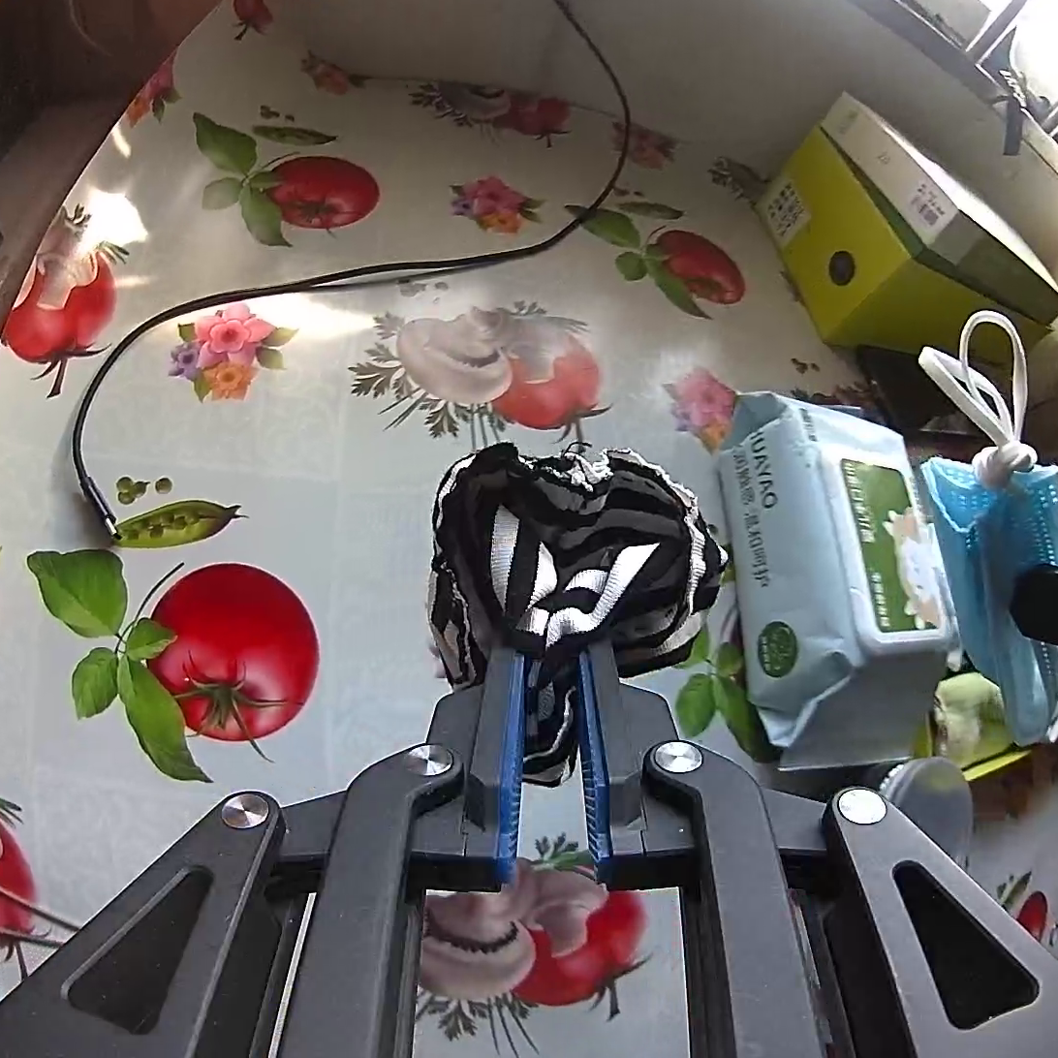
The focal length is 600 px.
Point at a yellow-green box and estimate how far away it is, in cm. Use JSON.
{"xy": [894, 254], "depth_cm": 31.2}
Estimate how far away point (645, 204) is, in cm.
38.2
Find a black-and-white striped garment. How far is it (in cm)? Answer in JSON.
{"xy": [560, 551], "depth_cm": 11.9}
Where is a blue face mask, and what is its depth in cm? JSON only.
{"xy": [996, 512], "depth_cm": 10.4}
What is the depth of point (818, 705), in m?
0.211
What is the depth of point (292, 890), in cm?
6.2
